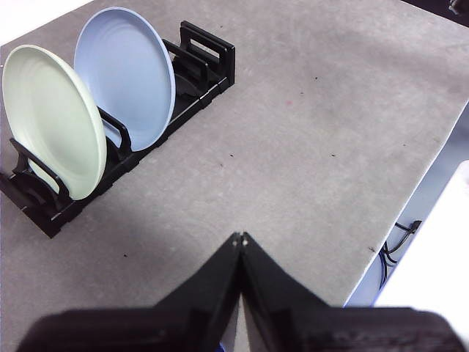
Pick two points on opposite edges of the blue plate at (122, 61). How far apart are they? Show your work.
Real span ≈ 17.9 cm
Edges: (92, 16), (166, 127)
Apparent span = √((166 - 92)² + (127 - 16)²) = 133 px
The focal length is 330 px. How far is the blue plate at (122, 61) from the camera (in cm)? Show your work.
Distance = focal length · real span / apparent span = 330 · 17.9 / 133 = 44.4 cm
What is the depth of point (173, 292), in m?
0.086
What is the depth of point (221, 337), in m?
0.090
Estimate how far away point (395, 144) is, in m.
0.558
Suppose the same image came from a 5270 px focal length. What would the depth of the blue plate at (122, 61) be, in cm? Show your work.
Distance = focal length · real span / apparent span = 5270 · 17.9 / 133 = 709.3 cm
